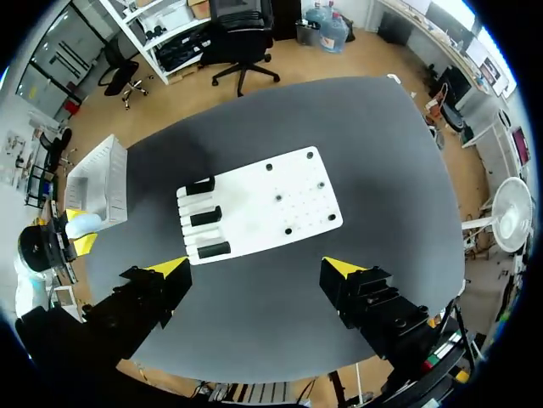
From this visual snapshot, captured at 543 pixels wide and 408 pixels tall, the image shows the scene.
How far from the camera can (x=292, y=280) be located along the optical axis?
0.957 feet

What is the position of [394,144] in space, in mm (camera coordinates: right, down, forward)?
(302, -122, 314)

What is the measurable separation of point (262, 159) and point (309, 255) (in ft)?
0.655

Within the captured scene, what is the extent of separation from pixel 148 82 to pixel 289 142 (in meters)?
2.359

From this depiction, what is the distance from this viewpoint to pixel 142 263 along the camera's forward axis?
0.337 meters

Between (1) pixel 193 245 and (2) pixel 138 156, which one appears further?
(2) pixel 138 156

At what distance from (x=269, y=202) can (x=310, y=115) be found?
0.212 m

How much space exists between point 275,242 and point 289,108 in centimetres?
28.5

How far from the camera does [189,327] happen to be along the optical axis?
293mm

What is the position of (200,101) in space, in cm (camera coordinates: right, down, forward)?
(-53.3, -84.4, 135.3)

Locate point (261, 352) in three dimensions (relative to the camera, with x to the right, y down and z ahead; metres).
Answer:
(0.001, 0.314, 0.265)

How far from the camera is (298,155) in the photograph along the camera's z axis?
1.085 feet

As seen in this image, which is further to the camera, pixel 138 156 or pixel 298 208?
pixel 138 156

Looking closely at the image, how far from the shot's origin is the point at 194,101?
1364mm

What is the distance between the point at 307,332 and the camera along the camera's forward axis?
264 mm

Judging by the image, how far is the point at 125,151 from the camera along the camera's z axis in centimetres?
40.4

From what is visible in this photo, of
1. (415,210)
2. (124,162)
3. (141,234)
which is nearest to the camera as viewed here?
(415,210)

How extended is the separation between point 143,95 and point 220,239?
2.203 meters

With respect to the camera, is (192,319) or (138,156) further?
(138,156)

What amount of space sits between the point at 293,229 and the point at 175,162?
0.298 m

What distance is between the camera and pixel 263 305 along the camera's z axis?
28.8 cm

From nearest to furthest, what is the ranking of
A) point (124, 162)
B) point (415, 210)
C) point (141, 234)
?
point (415, 210) → point (141, 234) → point (124, 162)

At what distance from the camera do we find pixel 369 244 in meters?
0.284
